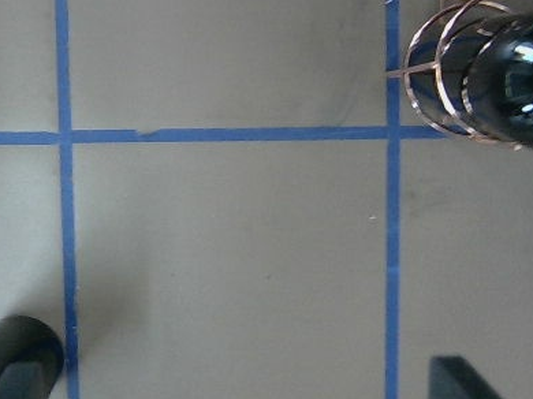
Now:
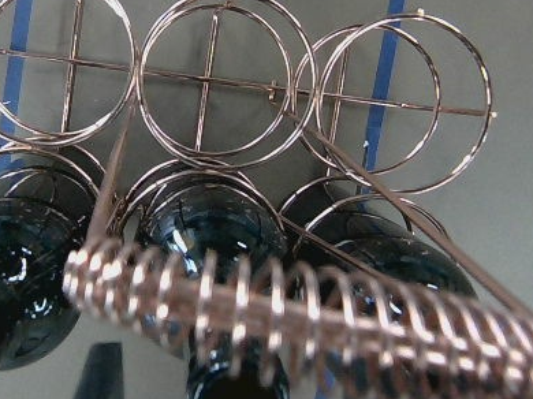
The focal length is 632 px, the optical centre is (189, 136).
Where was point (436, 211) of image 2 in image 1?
out of view
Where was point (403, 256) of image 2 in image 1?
out of view
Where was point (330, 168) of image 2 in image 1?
out of view
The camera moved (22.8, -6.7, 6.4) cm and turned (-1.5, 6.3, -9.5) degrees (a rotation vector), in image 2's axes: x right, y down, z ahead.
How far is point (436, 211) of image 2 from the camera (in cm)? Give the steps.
In image 1: out of view, so can't triangulate
Depth by eye ≈ 42.6 cm
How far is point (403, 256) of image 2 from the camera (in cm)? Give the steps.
In image 1: out of view, so can't triangulate
Depth by eye ≈ 27.1 cm
